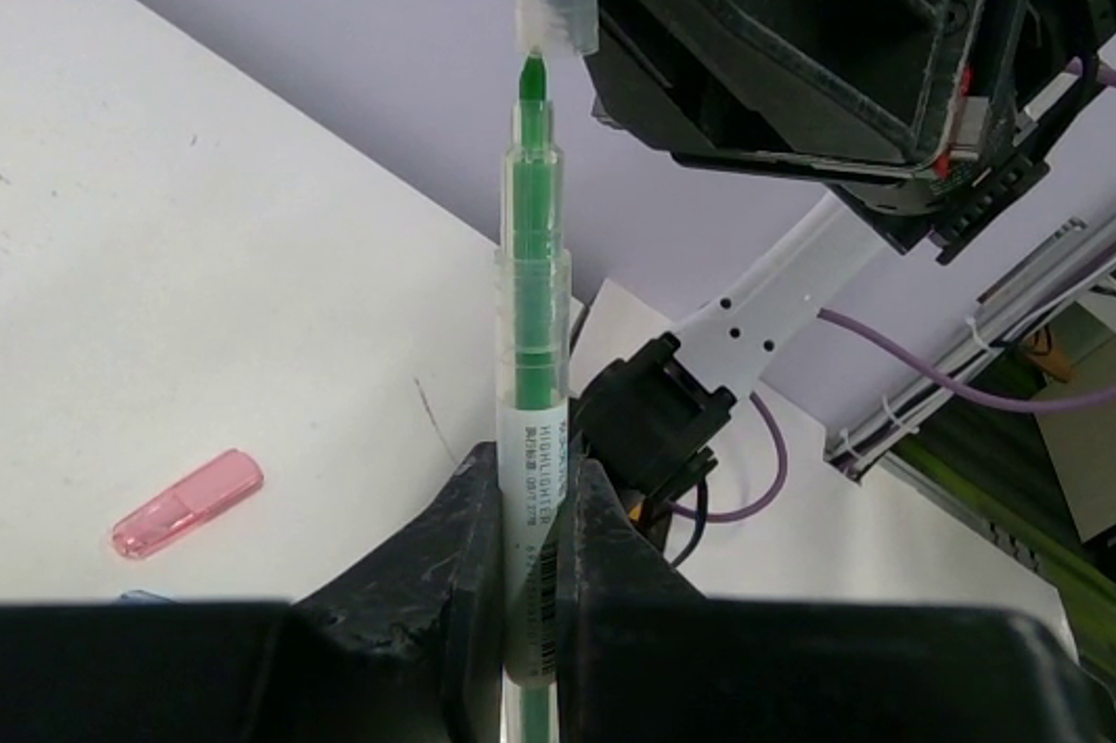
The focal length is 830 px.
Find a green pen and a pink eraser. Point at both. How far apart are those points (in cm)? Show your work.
Green pen: at (534, 289), depth ≈ 10.3 cm
Pink eraser: at (187, 505), depth ≈ 42.5 cm
Gap in the image plane ≈ 21.0 cm
Depth gap = 42.5 - 10.3 = 32.2 cm
Distance = √(gap in the image plane² + depth gap²) = √(21.0² + 32.2²) = 38.4 cm
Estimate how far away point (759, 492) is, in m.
0.718
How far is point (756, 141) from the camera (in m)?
0.148
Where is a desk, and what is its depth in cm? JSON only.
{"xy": [93, 289], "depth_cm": 49.4}
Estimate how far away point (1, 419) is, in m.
0.413
